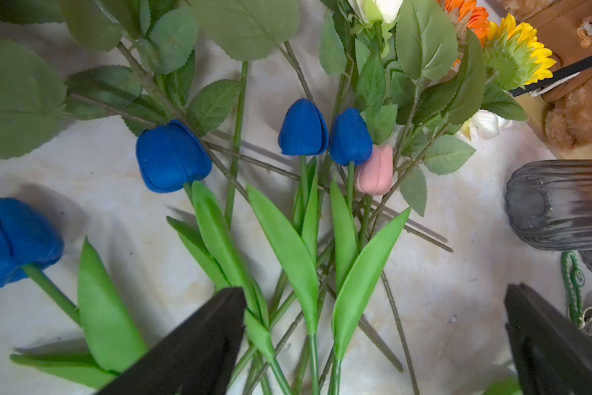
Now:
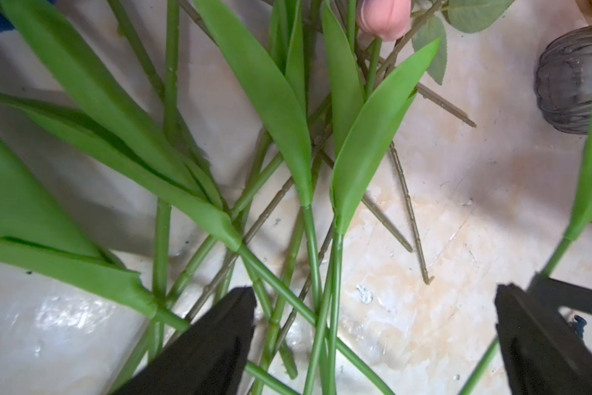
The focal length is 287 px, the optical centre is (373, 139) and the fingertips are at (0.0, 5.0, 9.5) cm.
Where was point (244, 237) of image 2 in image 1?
[274, 352]
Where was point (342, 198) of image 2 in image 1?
[341, 329]
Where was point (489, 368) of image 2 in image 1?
out of view
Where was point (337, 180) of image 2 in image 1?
[337, 314]
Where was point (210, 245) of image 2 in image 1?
[240, 368]
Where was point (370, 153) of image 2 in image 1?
[363, 291]
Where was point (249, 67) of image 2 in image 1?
[278, 235]
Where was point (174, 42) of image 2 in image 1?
[230, 210]
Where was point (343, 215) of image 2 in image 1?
[341, 343]
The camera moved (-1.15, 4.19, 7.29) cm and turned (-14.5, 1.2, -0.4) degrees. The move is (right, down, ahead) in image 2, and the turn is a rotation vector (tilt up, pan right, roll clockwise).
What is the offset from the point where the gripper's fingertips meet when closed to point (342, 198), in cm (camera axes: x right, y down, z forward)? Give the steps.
Match in image 1: (341, 329)
Lens distortion: small, but non-square pixels can throw off triangulation
Depth by eye ~ 15.8 cm
Right of the camera = (x - centre x) * depth / focal length = (342 - 373) * 15.8 / 287 = -1.7 cm
Down from the camera = (y - centre y) * depth / focal length = (198 - 139) * 15.8 / 287 = 3.2 cm
From the fingertips = (right, down, depth) - fingertips = (-1.7, 3.2, 15.8) - (0.0, 5.0, 9.5) = (-1.7, -1.8, 6.3) cm
Between the fingers? no
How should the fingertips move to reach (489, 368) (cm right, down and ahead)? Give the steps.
Match in image 1: out of view, so can't triangulate
Depth by eye ~ 27.2 cm
Right of the camera ~ 11.0 cm
Down from the camera ~ 20.4 cm
From the fingertips = (right, down, depth) - fingertips = (11.0, 20.4, 27.2) - (0.0, 5.0, 9.5) = (11.0, 15.4, 17.7) cm
Between the fingers? no
